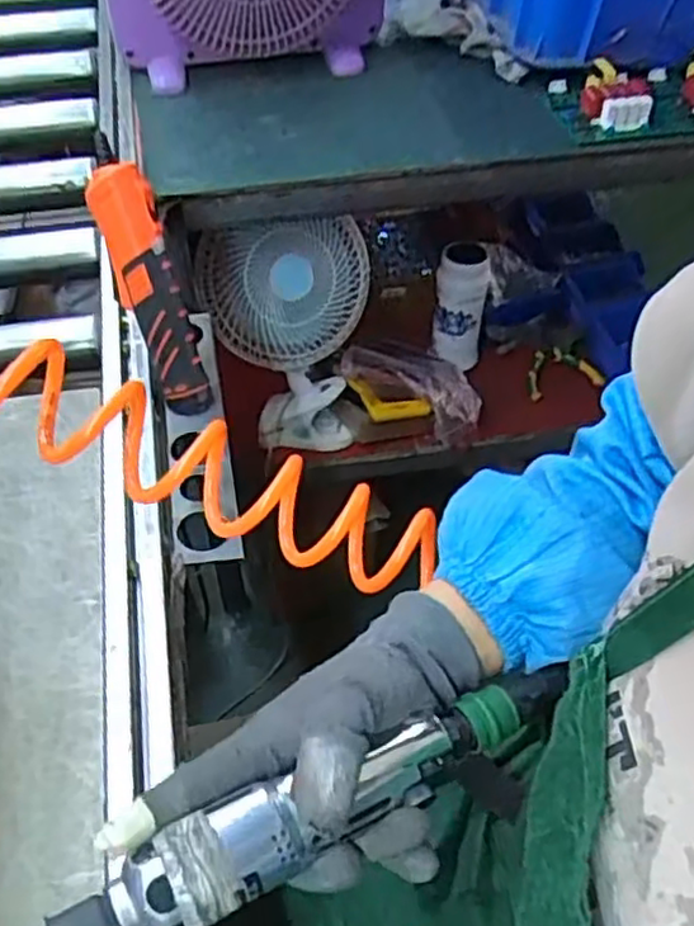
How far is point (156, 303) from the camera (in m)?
0.631
